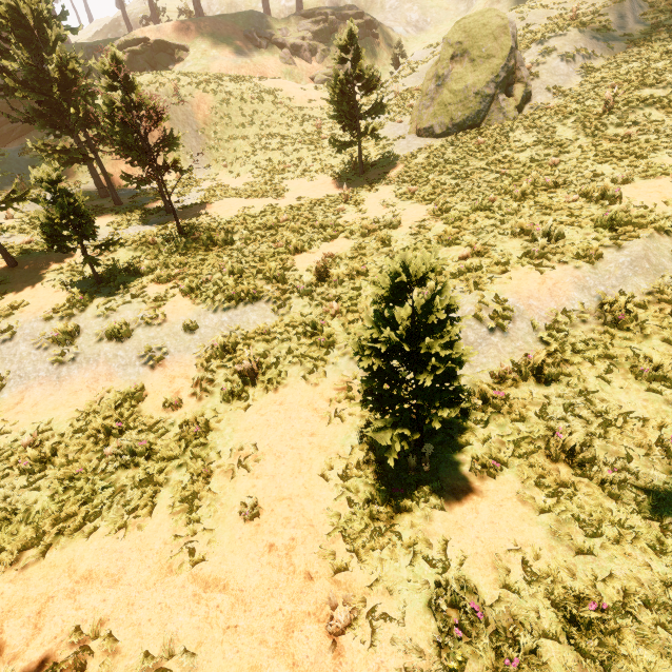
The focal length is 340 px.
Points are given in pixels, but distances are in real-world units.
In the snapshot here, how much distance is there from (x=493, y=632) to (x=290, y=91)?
3110cm

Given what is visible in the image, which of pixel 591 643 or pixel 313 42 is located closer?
pixel 591 643

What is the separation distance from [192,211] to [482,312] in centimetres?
1498

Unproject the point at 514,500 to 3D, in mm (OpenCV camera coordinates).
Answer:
(2619, 2418, 4946)

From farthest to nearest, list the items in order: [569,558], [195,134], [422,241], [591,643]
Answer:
[195,134], [422,241], [569,558], [591,643]

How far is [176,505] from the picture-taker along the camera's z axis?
19.5ft

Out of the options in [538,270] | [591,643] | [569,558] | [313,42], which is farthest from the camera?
[313,42]

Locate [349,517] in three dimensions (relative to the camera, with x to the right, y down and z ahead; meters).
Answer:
(0.20, 2.81, 5.22)

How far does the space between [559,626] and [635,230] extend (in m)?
8.07

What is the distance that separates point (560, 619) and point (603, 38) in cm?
2612

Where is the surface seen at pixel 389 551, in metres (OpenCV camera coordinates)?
(0.75, 3.02, 4.74)

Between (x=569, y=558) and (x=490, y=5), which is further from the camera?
(x=490, y=5)

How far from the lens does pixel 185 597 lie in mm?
4747

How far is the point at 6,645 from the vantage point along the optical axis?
460 cm

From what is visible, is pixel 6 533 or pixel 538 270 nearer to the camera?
pixel 6 533

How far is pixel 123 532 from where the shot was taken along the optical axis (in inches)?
225

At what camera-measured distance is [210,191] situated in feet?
65.7

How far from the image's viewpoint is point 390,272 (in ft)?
13.7

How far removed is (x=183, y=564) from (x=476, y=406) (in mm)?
5464

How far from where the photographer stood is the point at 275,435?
6.93m

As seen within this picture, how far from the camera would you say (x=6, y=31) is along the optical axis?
56.5 ft

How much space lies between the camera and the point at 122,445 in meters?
7.12

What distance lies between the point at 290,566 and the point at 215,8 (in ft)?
222
